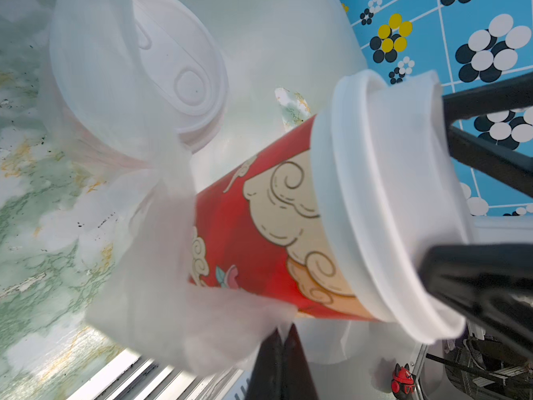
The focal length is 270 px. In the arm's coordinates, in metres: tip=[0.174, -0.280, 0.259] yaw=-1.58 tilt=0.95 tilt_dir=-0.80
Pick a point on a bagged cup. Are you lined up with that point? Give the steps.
Bagged cup: at (319, 223)
Spot straight below the gripper: (101, 267)
Gap right in the image ≈ -0.003 m
Gap up in the image ≈ 0.037 m
Image right, in the arm's axes = (cos(yaw), sin(yaw)) = (cos(-1.58), sin(-1.58)) = (-0.009, -1.000)
Image up, in the arm's axes = (-sin(yaw), cos(yaw)) = (1.000, -0.009)
Move = gap right × image right + gap up × image up = -0.003 × (-0.009, -1.000) + 0.037 × (1.000, -0.009) = (0.037, 0.003) m
Target = tip + move = (0.174, -0.280) + (0.037, 0.003) = (0.211, -0.277) m
Length of the move = √(0.037² + 0.003²) = 0.037 m
Lined up (within 0.02 m)? 0.037 ≥ 0.02, so no
